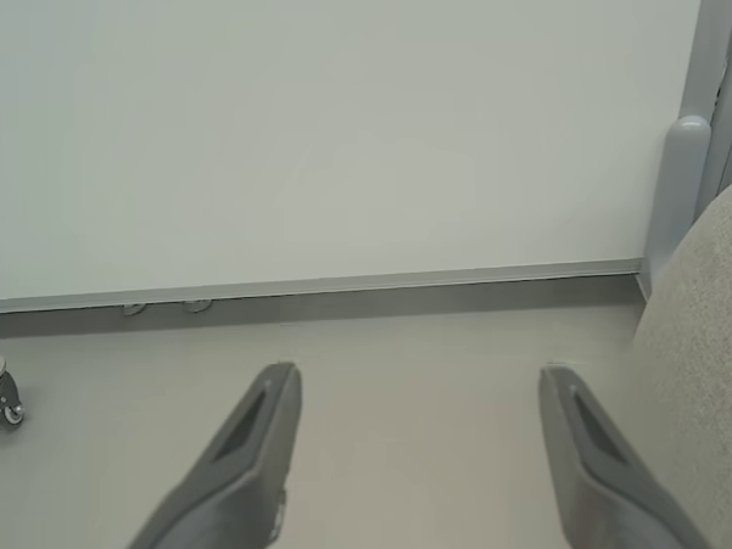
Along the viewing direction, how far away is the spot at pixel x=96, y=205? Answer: 647 millimeters.
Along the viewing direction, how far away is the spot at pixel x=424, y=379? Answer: 644 millimeters.
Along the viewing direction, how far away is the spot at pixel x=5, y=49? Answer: 556 millimeters.
